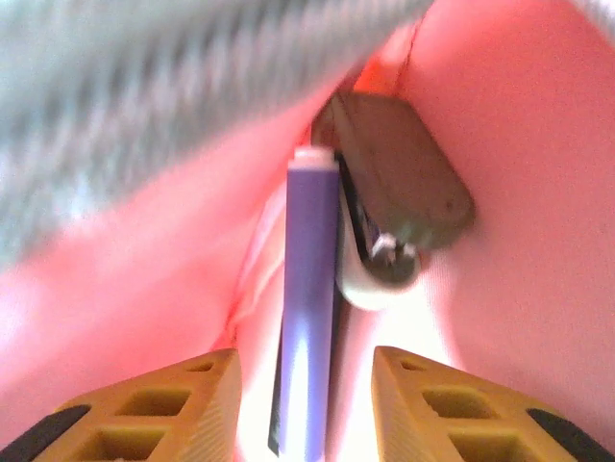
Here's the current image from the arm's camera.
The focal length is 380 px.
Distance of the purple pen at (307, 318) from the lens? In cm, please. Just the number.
11.4
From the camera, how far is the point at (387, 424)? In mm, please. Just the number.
79
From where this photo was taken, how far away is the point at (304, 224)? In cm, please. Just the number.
10.8
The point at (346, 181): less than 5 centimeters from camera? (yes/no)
No.
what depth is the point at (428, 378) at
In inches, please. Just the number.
2.9
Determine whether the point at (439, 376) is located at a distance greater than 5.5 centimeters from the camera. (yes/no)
Yes.
